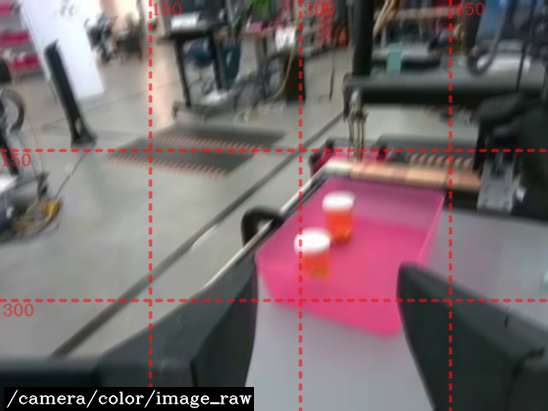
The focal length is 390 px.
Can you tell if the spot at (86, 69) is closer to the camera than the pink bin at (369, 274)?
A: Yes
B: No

B

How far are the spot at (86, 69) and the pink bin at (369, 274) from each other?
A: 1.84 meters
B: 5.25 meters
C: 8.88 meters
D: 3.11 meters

B

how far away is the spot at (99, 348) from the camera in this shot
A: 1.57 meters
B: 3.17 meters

A

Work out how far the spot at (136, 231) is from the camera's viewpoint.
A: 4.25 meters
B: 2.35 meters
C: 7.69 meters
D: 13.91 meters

B

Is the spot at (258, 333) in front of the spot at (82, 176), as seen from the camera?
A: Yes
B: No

A

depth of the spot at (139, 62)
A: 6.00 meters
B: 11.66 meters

A

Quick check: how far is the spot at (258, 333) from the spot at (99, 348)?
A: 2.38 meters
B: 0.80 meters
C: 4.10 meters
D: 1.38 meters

D

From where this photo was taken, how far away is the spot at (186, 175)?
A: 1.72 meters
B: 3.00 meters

B

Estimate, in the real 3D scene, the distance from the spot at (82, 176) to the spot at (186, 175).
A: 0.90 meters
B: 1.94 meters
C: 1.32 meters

A

